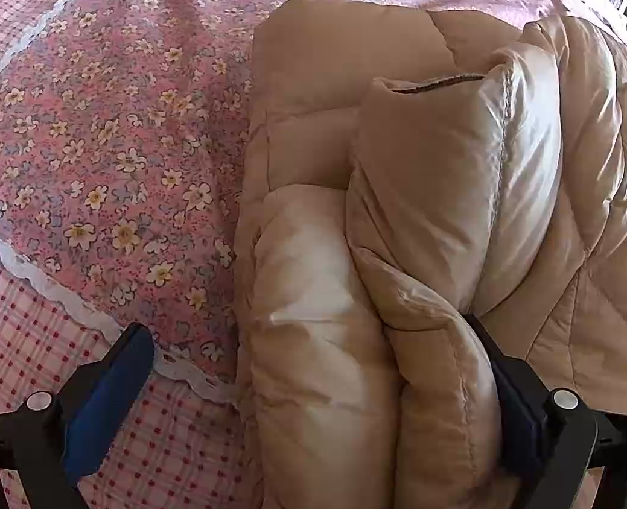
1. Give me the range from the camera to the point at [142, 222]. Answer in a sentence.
The depth of the point at [142, 222] is 12.1 centimetres.
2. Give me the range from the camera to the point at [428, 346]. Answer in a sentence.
The depth of the point at [428, 346] is 7.7 centimetres.
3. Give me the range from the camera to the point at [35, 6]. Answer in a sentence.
The depth of the point at [35, 6] is 13.3 centimetres.
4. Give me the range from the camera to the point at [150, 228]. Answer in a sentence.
The depth of the point at [150, 228] is 12.1 centimetres.
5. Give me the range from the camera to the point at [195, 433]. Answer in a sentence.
The depth of the point at [195, 433] is 10.3 centimetres.
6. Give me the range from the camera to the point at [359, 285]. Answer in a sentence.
The depth of the point at [359, 285] is 8.6 centimetres.
